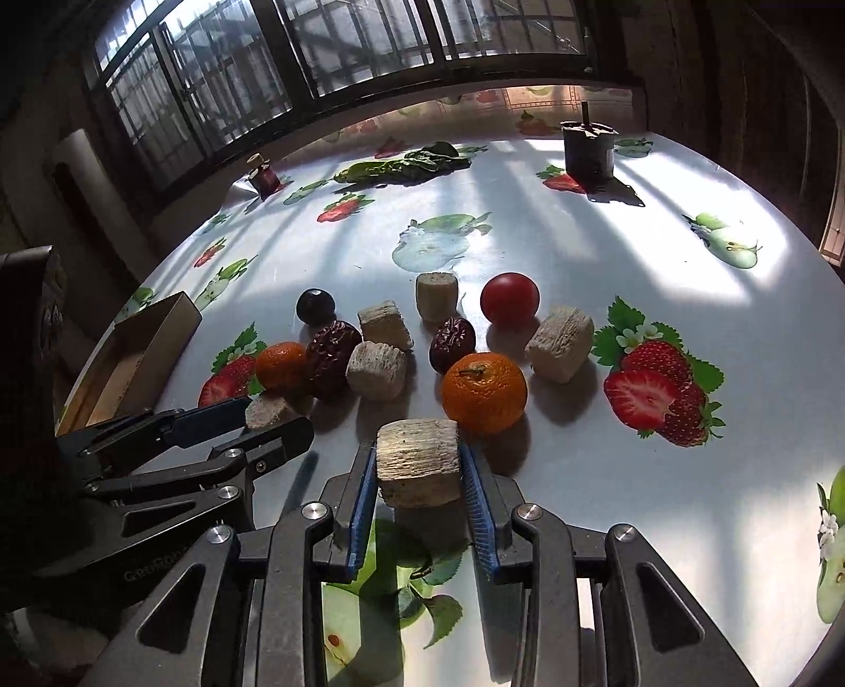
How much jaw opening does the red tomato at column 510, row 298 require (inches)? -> 1.2 in.
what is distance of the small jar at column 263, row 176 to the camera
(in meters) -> 0.549 m.
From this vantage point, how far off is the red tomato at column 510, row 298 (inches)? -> 6.0 in.
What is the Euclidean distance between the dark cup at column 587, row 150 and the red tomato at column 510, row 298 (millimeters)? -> 243 mm.
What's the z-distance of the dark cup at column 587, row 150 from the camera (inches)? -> 9.6 in.
